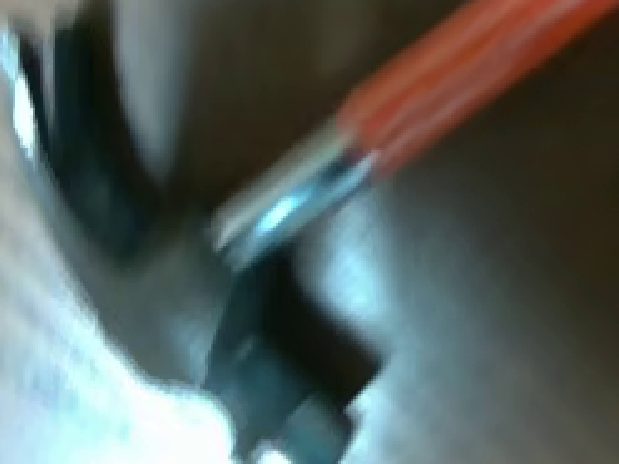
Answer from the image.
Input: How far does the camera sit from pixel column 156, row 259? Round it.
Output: Approximately 4 inches.
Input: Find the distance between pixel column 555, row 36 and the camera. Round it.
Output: Approximately 3 inches.
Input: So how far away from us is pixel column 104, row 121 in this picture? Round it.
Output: Approximately 4 inches.
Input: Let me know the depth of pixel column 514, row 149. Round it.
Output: Approximately 4 inches.
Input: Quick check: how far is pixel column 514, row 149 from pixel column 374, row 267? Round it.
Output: Approximately 1 inch.
